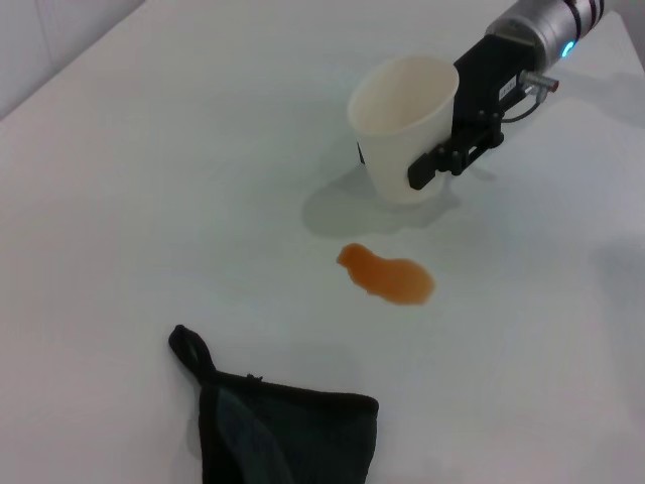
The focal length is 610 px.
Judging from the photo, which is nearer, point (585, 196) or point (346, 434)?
point (346, 434)

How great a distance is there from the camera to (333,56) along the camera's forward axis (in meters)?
0.677

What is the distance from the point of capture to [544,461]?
32.1 centimetres

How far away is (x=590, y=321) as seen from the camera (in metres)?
0.398

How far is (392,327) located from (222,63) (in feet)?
1.267

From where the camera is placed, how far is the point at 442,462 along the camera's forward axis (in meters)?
0.316

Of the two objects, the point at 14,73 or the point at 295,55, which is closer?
the point at 14,73

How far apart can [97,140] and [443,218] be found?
0.294 m

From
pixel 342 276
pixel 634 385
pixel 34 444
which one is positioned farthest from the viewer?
pixel 342 276

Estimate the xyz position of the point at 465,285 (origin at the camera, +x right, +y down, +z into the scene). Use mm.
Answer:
(101, 28, 416)

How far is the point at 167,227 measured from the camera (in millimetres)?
442

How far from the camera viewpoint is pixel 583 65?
70.0 cm

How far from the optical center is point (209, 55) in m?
0.657

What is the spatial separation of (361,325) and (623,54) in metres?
0.550

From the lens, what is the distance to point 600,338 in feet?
1.273

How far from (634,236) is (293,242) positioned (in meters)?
0.257

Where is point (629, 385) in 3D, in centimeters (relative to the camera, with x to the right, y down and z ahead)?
(18.3, 8.2, 36.1)

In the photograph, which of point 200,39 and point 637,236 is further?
point 200,39

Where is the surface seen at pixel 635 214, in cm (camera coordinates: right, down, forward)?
(25.2, -2.4, 48.8)

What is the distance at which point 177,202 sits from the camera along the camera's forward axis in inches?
18.29

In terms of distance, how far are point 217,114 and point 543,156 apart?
295 millimetres

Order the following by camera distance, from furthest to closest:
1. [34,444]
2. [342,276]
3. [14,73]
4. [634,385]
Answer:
1. [14,73]
2. [342,276]
3. [634,385]
4. [34,444]

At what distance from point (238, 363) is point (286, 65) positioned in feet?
1.301
